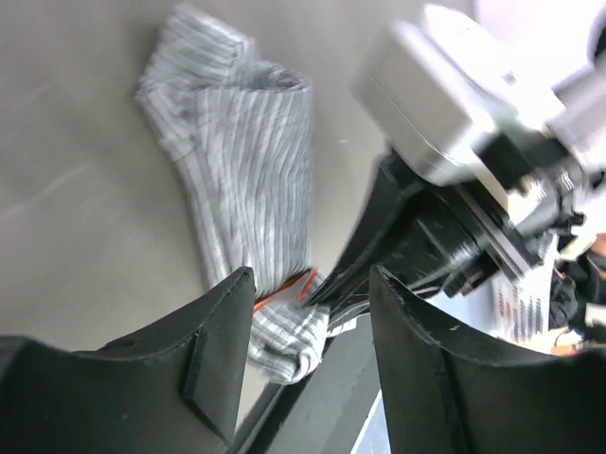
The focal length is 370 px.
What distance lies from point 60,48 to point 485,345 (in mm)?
176

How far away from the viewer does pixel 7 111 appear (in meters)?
0.132

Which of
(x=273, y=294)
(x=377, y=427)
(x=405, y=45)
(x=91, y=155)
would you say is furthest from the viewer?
(x=377, y=427)

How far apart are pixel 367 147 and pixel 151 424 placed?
0.306 metres

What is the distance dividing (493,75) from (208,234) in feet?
0.494

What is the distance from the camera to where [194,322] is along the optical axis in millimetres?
89

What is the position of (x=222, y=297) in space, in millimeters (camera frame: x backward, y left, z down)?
(-108, 25, 20)

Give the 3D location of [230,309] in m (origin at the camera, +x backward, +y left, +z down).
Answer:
(-0.109, 0.023, 0.024)

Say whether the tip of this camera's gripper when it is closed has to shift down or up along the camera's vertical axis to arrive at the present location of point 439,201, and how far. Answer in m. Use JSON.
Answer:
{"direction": "up", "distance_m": 0.029}

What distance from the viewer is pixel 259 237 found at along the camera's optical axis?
0.208 m

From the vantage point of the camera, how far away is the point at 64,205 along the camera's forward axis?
14.9cm

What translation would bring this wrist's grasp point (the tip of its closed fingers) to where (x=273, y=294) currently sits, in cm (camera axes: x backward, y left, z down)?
(-7.0, 2.2, 2.1)

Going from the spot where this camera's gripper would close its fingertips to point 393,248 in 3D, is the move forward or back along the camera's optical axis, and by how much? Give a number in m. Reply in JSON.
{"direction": "forward", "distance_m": 0.024}

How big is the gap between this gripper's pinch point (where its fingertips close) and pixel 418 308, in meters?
0.059

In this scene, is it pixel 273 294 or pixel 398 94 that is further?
pixel 273 294

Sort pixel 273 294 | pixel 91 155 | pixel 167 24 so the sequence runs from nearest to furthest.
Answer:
1. pixel 91 155
2. pixel 167 24
3. pixel 273 294

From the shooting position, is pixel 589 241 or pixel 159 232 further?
pixel 589 241

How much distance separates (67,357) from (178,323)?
0.047 m

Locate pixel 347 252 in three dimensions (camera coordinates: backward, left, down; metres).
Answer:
(-0.197, -0.021, 0.013)

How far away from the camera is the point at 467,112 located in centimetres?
8.9

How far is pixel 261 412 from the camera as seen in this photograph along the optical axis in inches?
10.44

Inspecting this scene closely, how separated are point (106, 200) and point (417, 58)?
0.454 ft

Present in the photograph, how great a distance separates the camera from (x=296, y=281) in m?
0.234

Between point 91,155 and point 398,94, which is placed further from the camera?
point 91,155

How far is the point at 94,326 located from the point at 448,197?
160mm

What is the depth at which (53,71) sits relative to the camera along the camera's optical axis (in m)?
0.142

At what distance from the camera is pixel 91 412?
4.8 centimetres
